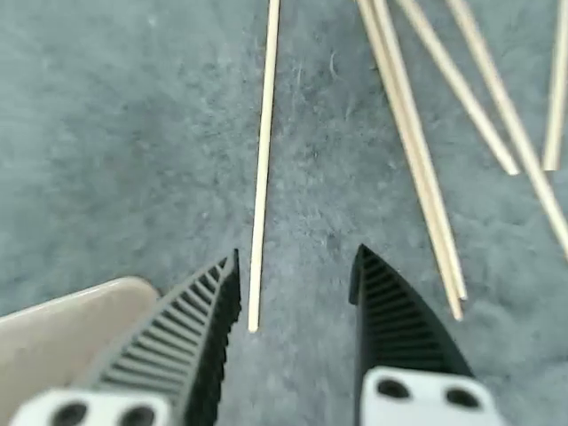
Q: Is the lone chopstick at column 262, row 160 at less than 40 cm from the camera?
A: yep
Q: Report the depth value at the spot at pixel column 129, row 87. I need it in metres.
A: 0.228 m
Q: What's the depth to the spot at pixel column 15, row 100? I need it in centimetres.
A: 23.3 cm
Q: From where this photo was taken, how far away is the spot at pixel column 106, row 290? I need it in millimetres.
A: 215 mm
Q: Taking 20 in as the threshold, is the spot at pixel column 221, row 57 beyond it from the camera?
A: nope
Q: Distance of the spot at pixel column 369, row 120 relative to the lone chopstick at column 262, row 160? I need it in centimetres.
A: 6.2 cm
